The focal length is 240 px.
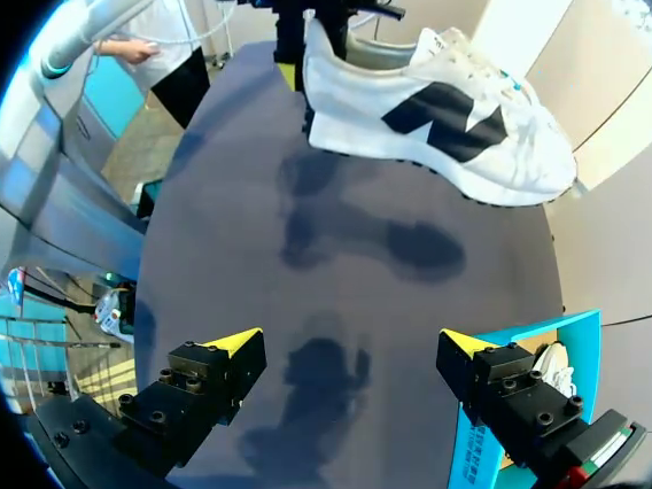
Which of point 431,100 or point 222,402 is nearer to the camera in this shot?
point 222,402

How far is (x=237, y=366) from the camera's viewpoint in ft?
0.282

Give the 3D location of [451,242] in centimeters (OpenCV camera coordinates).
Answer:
(24.1, -0.4, 42.2)

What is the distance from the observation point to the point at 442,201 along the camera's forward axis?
45.0 centimetres

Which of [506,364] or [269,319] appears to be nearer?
[506,364]

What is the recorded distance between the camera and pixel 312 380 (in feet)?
1.141

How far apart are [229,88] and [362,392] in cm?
82.4

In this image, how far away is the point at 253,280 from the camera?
0.400 meters

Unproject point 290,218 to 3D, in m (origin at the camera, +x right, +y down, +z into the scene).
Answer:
(-0.064, -0.047, 0.437)

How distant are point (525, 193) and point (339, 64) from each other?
0.189 meters

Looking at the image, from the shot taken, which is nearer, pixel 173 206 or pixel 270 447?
pixel 270 447

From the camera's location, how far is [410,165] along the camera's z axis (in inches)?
18.78

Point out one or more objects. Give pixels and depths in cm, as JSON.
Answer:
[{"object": "shoe", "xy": [428, 118], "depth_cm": 15.2}]

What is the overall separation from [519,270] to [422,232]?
251 millimetres

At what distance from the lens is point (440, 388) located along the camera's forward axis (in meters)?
0.335

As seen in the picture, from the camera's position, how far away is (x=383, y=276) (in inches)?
15.86

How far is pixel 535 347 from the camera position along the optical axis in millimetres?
337

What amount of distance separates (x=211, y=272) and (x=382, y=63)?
406 mm
